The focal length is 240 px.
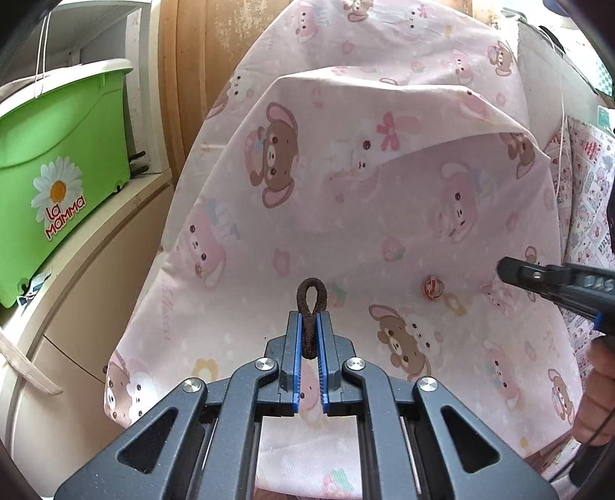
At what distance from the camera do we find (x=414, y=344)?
19.8 centimetres

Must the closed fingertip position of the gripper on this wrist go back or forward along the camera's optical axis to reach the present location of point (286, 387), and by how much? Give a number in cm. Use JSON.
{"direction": "back", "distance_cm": 5.9}

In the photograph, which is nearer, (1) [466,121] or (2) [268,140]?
(1) [466,121]

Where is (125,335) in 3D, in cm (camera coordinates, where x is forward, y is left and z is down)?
(15.3, 15.7, 6.8)

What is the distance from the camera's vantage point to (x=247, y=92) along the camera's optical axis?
0.242m

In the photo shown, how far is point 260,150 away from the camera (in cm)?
19.8

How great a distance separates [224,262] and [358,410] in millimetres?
191

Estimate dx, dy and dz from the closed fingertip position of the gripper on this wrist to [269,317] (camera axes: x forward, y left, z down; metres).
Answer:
(0.085, 0.034, 0.022)

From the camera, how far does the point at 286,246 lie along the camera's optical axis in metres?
0.239

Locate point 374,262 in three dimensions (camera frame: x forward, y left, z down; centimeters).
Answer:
(23.2, -6.9, 0.5)

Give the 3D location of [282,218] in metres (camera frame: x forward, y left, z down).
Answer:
(0.230, 0.023, -0.038)

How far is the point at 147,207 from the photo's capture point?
401 millimetres

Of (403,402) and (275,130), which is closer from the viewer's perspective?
(403,402)

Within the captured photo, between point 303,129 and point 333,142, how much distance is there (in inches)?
1.38

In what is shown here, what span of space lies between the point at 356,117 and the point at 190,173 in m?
0.206

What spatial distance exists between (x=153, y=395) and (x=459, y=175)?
1.066 feet

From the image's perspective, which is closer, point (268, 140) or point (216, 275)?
point (268, 140)

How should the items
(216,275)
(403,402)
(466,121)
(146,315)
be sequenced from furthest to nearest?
1. (216,275)
2. (146,315)
3. (466,121)
4. (403,402)

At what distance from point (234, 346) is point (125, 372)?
108 mm

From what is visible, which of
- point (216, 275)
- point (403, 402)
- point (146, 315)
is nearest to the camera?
point (403, 402)

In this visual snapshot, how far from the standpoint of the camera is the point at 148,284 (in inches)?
8.97

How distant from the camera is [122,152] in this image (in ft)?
1.110

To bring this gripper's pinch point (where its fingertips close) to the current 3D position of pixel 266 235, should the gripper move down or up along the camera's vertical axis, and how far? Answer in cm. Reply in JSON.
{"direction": "up", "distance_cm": 5.6}

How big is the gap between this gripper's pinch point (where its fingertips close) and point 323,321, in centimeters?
2.4

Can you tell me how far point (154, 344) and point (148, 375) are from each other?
0.031m

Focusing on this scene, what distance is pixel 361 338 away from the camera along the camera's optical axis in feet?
0.668

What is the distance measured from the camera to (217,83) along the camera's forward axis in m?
0.450
